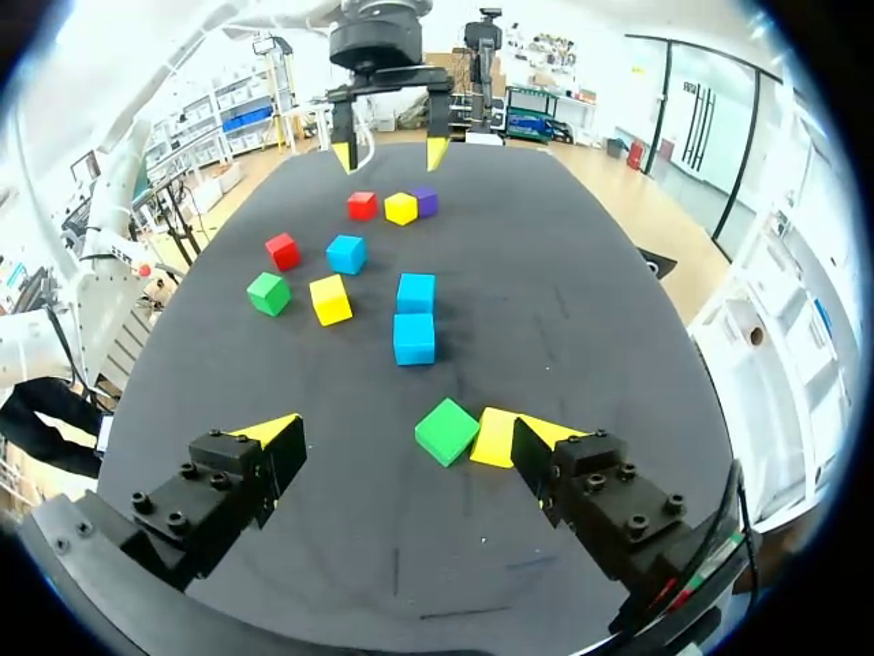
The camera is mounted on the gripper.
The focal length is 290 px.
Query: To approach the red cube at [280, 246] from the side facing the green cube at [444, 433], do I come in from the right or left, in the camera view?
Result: right
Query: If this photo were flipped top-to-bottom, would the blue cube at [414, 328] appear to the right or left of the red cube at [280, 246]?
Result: right
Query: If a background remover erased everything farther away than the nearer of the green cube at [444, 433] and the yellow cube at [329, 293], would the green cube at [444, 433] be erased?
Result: no
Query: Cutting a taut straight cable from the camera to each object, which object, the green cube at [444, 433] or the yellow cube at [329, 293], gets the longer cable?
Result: the yellow cube
